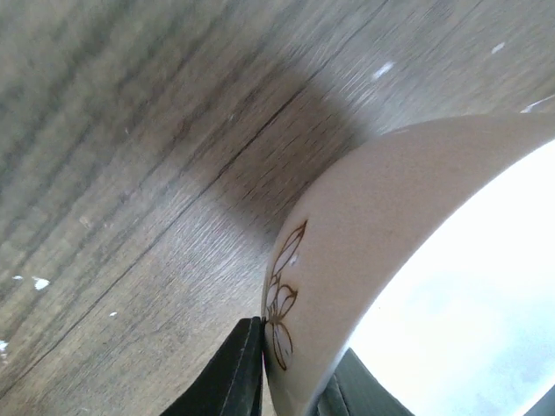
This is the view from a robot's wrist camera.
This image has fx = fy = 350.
- closer one (pixel (520, 104), pixel (184, 60)): Pixel (184, 60).
- straight-line distance pixel (262, 12) to pixel (83, 226): 100 mm.
- pixel (520, 104) ↔ pixel (455, 295) distance: 109 mm.
- sensor-to-pixel (83, 226) distance: 128 mm.
- depth of pixel (11, 180): 114 mm.
- pixel (455, 295) depth (from camera): 131 mm.
- lens-to-pixel (488, 382) distance: 130 mm.
